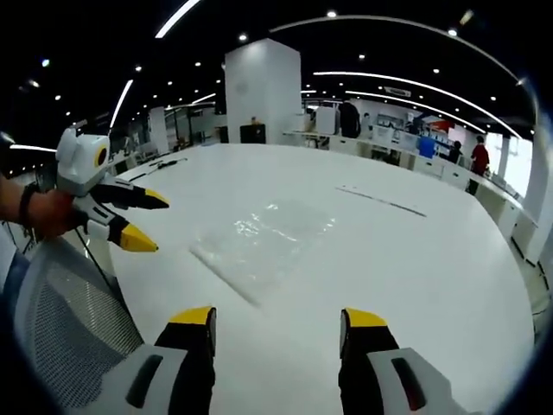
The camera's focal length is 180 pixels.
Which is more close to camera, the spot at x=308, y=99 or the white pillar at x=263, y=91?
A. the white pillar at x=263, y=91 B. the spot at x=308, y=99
A
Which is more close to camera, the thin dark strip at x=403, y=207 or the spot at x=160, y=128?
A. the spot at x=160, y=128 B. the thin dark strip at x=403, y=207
B
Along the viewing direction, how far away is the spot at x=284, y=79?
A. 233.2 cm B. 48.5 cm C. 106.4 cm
A
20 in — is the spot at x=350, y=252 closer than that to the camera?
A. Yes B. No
A
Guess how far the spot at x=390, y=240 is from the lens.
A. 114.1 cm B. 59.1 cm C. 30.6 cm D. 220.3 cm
C
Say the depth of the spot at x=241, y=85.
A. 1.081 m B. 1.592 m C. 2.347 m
C
